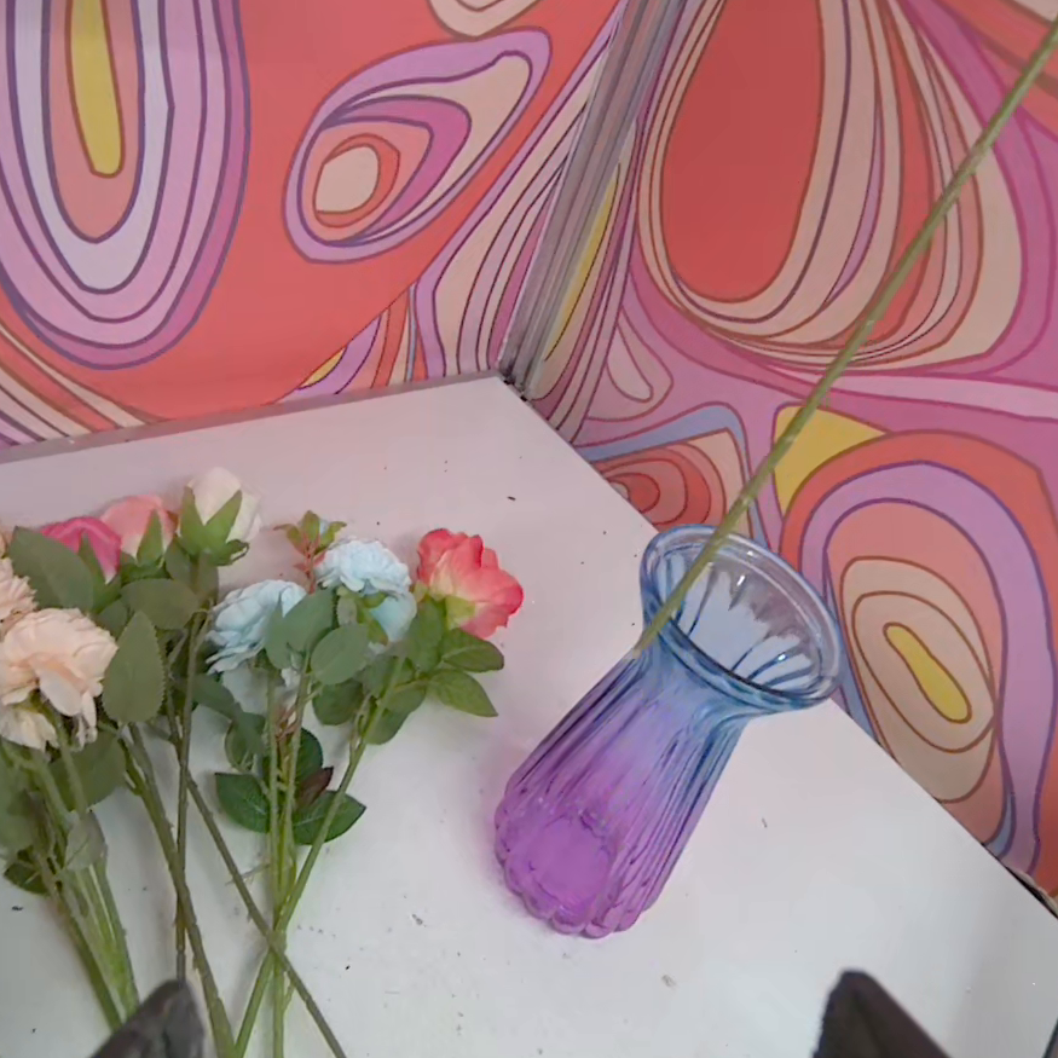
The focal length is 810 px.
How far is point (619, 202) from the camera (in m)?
0.81
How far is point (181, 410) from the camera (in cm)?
69.4
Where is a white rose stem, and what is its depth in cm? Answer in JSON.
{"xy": [831, 373], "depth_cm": 34.7}
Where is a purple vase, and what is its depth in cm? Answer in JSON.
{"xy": [606, 796], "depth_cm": 41.3}
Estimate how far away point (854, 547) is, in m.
0.72
